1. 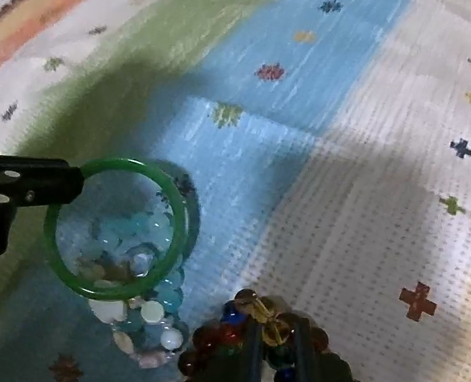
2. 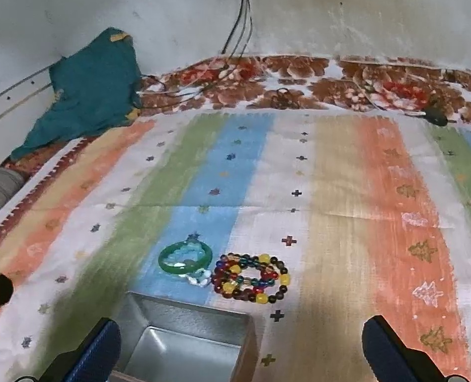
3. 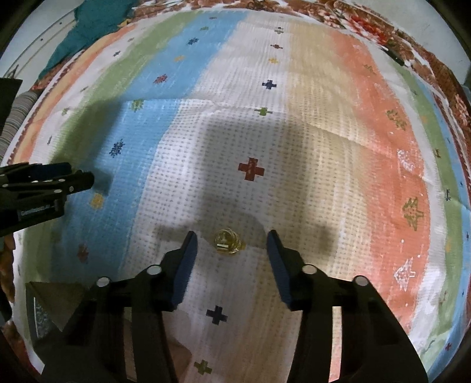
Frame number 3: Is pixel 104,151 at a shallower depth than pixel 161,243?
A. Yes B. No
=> B
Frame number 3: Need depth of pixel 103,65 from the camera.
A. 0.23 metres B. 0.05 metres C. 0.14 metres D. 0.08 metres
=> A
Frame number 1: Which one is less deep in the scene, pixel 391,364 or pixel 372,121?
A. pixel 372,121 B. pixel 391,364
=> B
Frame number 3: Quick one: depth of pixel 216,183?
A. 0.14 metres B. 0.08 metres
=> A
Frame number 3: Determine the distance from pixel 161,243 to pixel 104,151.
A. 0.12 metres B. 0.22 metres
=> A
